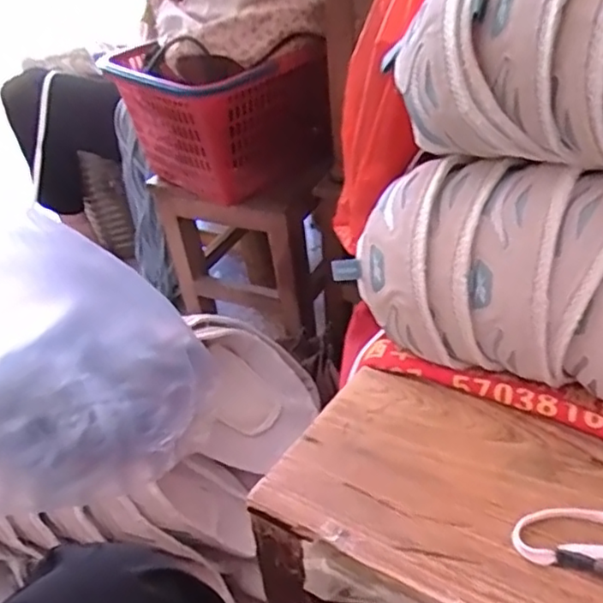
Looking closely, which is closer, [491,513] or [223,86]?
[491,513]

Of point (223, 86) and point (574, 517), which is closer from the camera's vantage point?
point (574, 517)

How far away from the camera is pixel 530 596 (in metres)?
0.35

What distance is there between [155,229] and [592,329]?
3.084ft

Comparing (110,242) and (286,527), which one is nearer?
(286,527)

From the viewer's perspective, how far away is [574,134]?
1.207 feet

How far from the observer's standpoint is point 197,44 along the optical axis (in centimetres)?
72.4

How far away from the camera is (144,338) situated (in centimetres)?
78.9

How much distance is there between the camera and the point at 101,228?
152.1 cm

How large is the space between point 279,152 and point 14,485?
0.49 metres

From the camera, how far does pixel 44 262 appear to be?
2.426 feet

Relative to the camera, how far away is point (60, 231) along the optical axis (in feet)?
2.27

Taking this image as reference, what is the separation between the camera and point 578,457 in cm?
42.2

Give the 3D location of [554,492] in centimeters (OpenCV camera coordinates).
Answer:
(16.1, 12.2, 40.2)

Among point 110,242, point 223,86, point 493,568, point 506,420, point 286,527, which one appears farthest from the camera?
point 110,242

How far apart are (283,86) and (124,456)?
467mm

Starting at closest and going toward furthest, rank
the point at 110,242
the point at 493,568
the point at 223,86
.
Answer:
the point at 493,568 < the point at 223,86 < the point at 110,242

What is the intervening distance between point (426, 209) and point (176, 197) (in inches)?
21.44

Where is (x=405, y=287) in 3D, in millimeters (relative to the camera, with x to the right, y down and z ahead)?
(75, -10, 456)

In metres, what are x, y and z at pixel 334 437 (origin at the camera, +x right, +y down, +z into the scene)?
(0.024, 0.098, 0.456)

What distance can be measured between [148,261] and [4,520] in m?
0.70

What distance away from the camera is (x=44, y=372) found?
2.135ft

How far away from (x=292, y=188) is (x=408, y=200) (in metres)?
0.40
